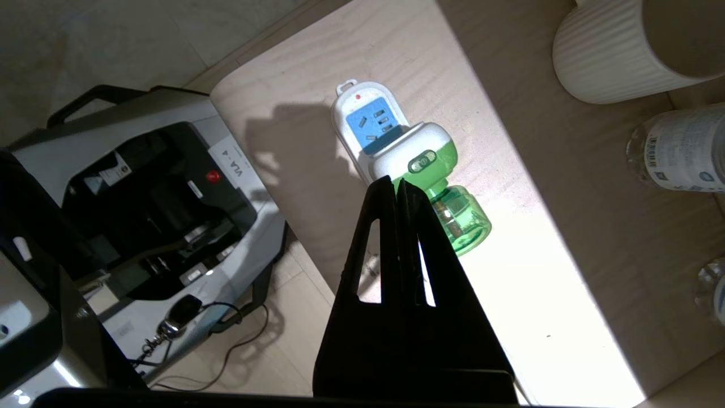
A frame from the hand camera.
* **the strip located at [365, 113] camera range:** 28 centimeters
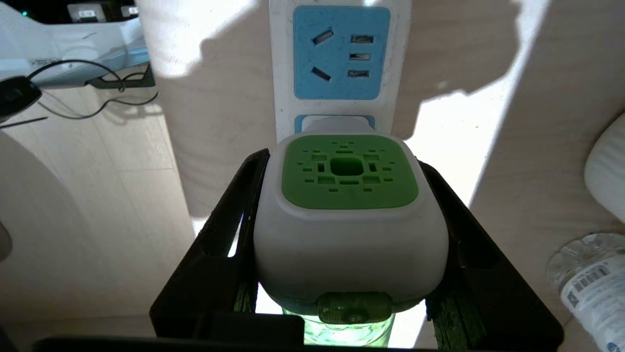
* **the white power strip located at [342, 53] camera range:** 12 centimeters
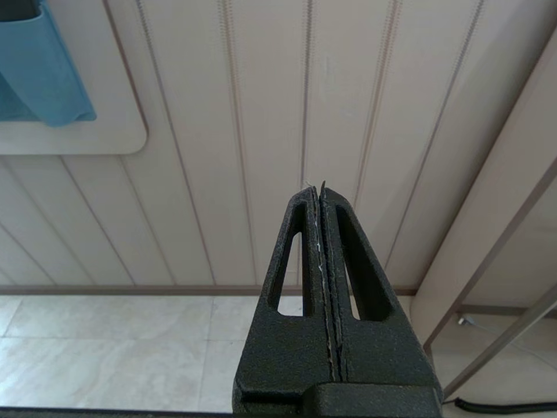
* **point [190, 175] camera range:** 81 centimeters
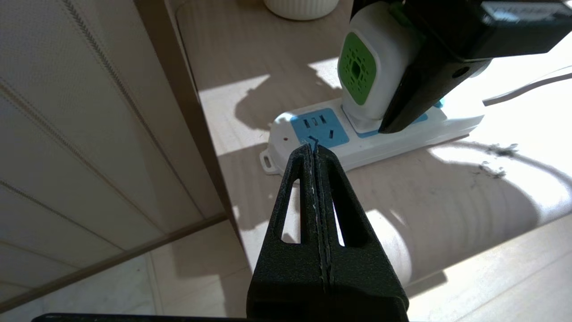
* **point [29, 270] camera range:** 73 centimeters
